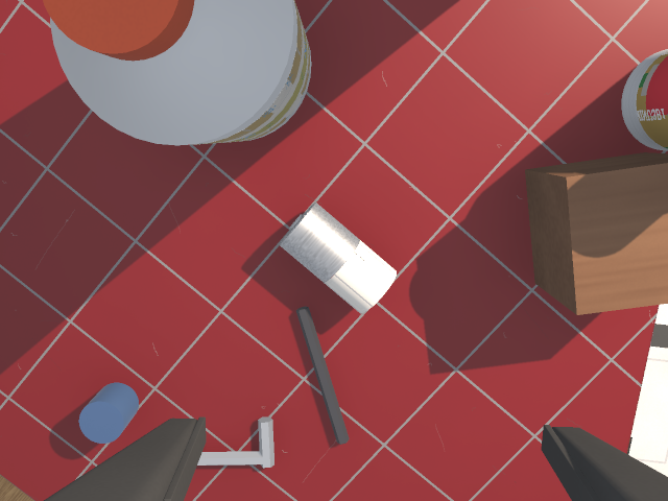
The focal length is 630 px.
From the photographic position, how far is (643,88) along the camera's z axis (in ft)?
0.894

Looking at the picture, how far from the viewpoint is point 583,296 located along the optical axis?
0.253m

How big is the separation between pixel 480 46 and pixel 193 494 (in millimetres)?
264

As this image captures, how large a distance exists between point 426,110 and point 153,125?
15.2cm

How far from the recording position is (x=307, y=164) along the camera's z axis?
29.9cm

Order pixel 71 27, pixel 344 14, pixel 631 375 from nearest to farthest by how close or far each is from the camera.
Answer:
pixel 71 27 → pixel 344 14 → pixel 631 375

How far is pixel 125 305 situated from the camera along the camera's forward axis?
312mm

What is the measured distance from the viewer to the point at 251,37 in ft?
0.548

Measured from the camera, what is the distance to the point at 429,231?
30.5 cm

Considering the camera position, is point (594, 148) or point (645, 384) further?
point (645, 384)

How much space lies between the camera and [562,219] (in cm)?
25.6

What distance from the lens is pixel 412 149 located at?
0.298 m

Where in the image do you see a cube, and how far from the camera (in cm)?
(624,231), 24.8 cm

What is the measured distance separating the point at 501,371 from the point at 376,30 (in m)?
0.174

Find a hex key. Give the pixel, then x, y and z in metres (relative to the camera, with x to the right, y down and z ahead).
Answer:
(246,456), at (-0.044, 0.104, 0.320)

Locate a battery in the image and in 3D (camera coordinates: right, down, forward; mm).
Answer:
(338,258), at (2, 3, 281)

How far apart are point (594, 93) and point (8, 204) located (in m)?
0.281

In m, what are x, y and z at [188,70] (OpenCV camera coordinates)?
(-0.037, -0.045, 0.159)

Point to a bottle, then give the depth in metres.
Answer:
(194, 71), 0.160 metres

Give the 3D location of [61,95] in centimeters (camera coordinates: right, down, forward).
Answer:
(-12.8, -7.3, 29.5)

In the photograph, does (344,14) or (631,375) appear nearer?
(344,14)

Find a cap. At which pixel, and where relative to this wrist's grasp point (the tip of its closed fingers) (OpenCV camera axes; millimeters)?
(109, 412), offset (-115, 36, 156)
